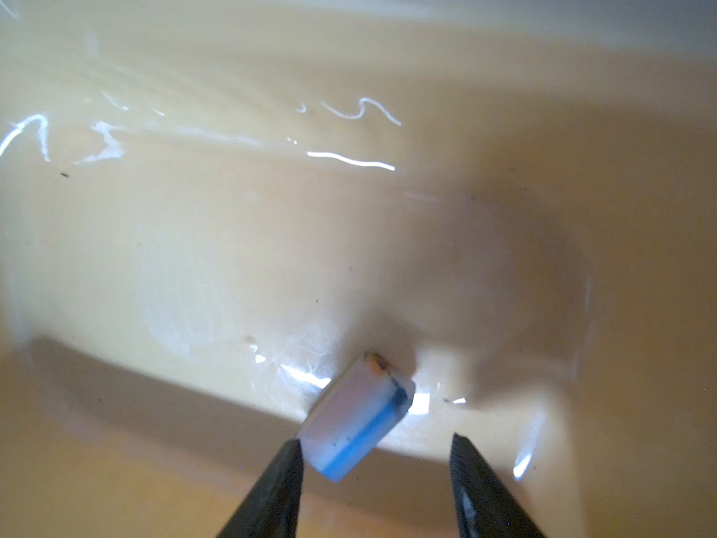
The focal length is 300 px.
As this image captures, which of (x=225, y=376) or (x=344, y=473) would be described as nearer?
(x=344, y=473)

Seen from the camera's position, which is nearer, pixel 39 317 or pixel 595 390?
pixel 595 390

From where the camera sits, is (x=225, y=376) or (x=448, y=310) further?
(x=225, y=376)

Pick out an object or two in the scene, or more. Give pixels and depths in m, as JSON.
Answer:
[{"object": "storage box", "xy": [213, 233], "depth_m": 0.108}]

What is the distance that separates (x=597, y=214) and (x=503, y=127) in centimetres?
3.5

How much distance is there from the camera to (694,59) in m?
0.07

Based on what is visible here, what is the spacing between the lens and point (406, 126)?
3.44 inches

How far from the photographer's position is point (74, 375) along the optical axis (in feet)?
0.47

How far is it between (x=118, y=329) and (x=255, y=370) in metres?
0.06

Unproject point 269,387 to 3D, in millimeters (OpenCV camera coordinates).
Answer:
(-35, 44, 119)

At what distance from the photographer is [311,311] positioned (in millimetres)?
108

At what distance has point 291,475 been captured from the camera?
0.267 ft

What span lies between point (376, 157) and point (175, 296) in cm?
9.0

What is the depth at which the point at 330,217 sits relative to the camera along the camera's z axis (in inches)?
3.88

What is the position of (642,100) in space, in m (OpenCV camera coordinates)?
(0.074, -0.041, 0.077)

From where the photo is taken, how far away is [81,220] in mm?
119

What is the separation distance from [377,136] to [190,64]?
59 millimetres

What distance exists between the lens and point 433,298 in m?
0.10
